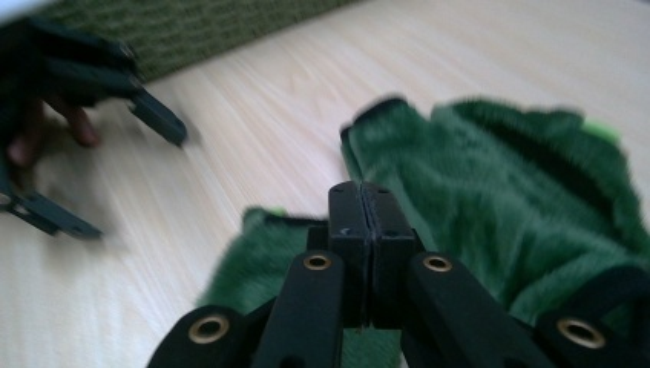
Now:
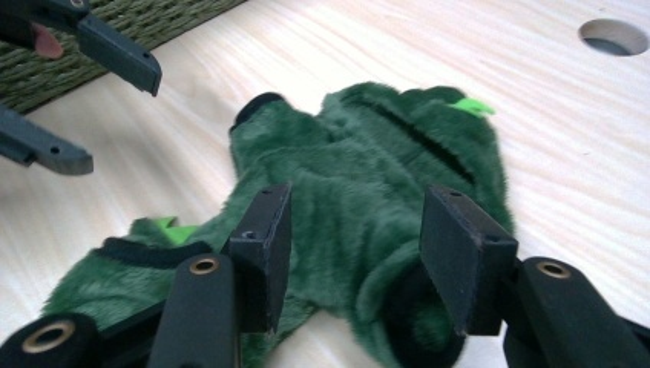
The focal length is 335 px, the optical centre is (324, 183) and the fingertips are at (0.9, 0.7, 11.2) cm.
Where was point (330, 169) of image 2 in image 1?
[464, 176]
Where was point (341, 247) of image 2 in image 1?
[494, 254]
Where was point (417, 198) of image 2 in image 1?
[553, 213]
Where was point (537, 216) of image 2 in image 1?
out of view
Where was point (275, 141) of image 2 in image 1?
[405, 144]
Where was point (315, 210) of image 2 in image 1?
[458, 215]
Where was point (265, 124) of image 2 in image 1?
[394, 128]
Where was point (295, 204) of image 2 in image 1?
[433, 207]
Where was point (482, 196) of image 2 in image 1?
[624, 221]
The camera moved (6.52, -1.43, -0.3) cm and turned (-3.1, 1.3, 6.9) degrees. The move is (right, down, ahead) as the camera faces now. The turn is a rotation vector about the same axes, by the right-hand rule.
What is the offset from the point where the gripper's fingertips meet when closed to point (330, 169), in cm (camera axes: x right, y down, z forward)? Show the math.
Match in image 1: (464, 176)
Lens distortion: small
With the camera's turn undone = (464, 176) rotated by (3.1, -1.3, -6.9) degrees = (453, 142)
Disparity in x = 453 − 330 = 123 px
Pixels from centre = 453 − 324 = 129 px
Depth = (focal length × move right − pixels from centre × move ahead) ÷ disparity = (335 × 6.52 − 129 × (-0.3)) ÷ 123 = (2184.2 − (-38.7)) ÷ 123 = 2222.9 ÷ 123 = 18.1 cm
Right of the camera = (x − centre x) × depth ÷ focal length = (330 − 324) × 18.1 ÷ 335 = 0.3 cm
Down from the camera = (y − centre y) × depth ÷ focal length = (169 − 183) × 18.1 ÷ 335 = -0.8 cm
From the fingertips = (right, down, depth) − fingertips = (0.3, -0.8, 18.1) − (0.9, 0.7, 11.2) = (-0.6, -1.5, 6.9) cm
Would closing now pinch that exact spot? no
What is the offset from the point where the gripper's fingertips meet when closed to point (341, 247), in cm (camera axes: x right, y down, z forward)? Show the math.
Match in image 1: (494, 254)
Lens distortion: small
With the camera's turn undone = (494, 254) rotated by (3.1, -1.3, -6.9) degrees = (489, 215)
Disparity in x = 489 − 341 = 148 px
Pixels from centre = 489 − 324 = 165 px
Depth = (focal length × move right − pixels from centre × move ahead) ÷ disparity = (335 × 6.52 − 165 × (-0.3)) ÷ 148 = (2184.2 − (-49.5)) ÷ 148 = 2233.7 ÷ 148 = 15.1 cm
Right of the camera = (x − centre x) × depth ÷ focal length = (341 − 324) × 15.1 ÷ 335 = 0.8 cm
Down from the camera = (y − centre y) × depth ÷ focal length = (247 − 183) × 15.1 ÷ 335 = 2.9 cm
From the fingertips = (right, down, depth) − fingertips = (0.8, 2.9, 15.1) − (0.9, 0.7, 11.2) = (-0.1, 2.2, 3.9) cm
Would closing now pinch that exact spot? no
